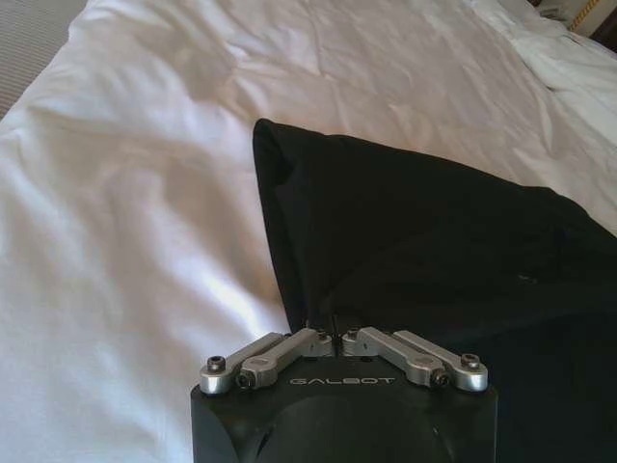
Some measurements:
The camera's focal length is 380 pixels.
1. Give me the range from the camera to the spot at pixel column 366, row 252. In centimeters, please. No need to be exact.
Approx. 33 cm
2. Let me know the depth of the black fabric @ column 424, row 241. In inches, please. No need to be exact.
Approx. 14 in
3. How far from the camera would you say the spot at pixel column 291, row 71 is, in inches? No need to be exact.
Approx. 19 in
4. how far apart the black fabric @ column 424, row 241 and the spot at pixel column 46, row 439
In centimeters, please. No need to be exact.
Approx. 31 cm
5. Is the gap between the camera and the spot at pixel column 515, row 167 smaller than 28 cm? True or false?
False
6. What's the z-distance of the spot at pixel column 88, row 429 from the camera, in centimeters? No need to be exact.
Approx. 19 cm
